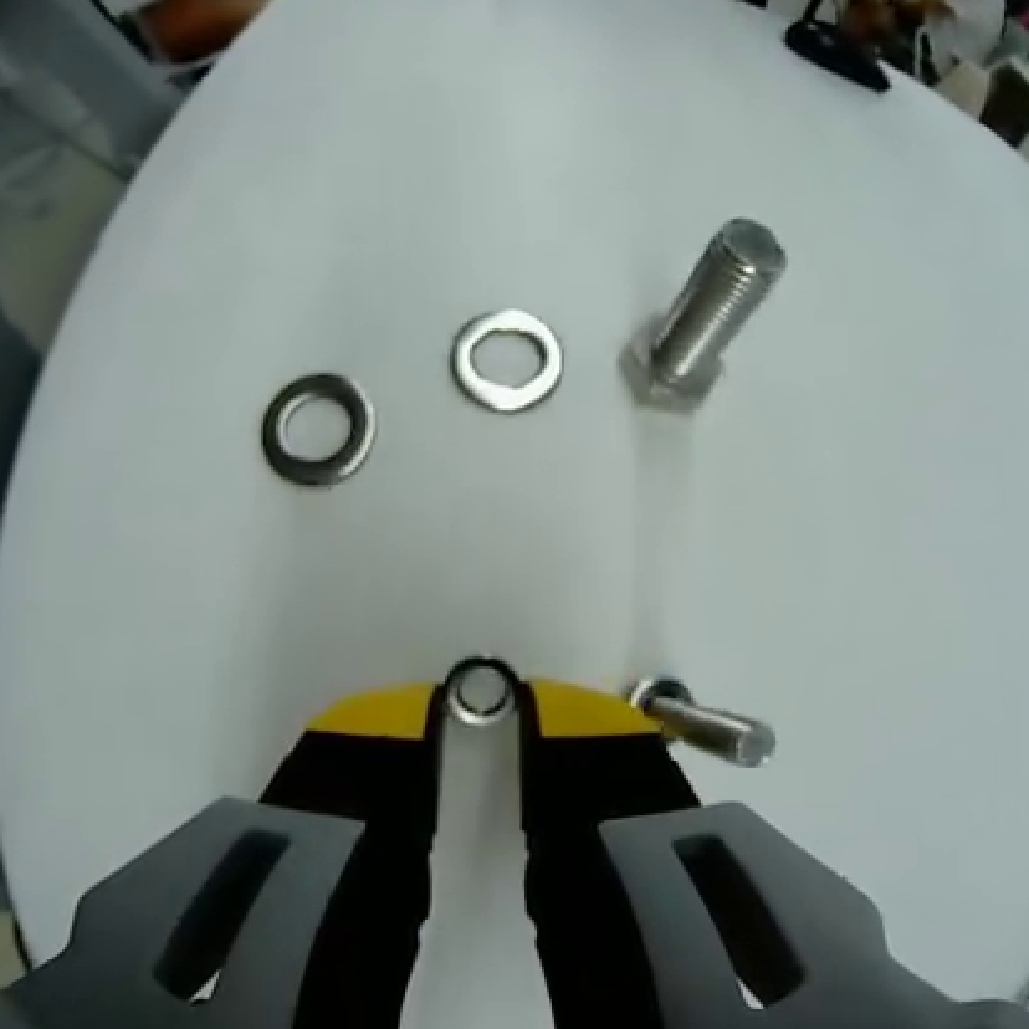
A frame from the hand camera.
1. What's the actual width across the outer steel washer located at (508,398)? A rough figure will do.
About 34 mm.
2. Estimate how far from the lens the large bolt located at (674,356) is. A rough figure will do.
About 139 mm.
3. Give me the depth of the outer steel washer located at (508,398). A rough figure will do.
About 157 mm.
